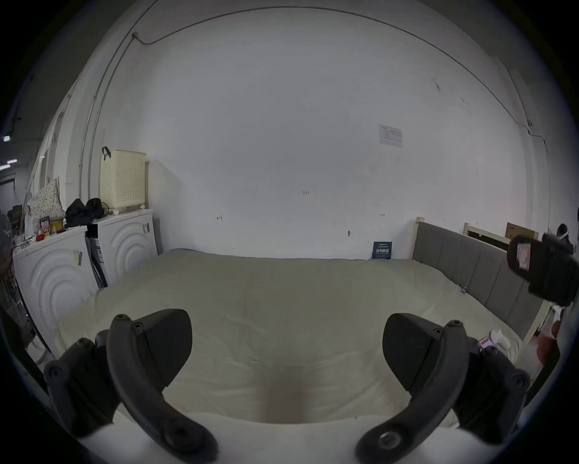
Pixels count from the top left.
Measured in 3D, the distance from the spot at (304, 211) to the spot at (229, 107) is 994 mm.
Measured in 3D, the distance from the spot at (213, 268) to the spot at (267, 182) is 673 mm.
Measured in 3D, the distance from the spot at (176, 250) to the spot at (197, 140) is 885 mm.
The range from the camera to the spot at (197, 140) is 1084 mm.
The spot at (267, 182) sits 1157 mm from the camera.
Between the spot at (304, 211) and the spot at (372, 341), the greater distance from the camera belongs to the spot at (304, 211).
The photo places the spot at (176, 250) at a depth of 1173 mm.
Seen from the camera, the spot at (229, 107) lies at a depth of 1023 mm.
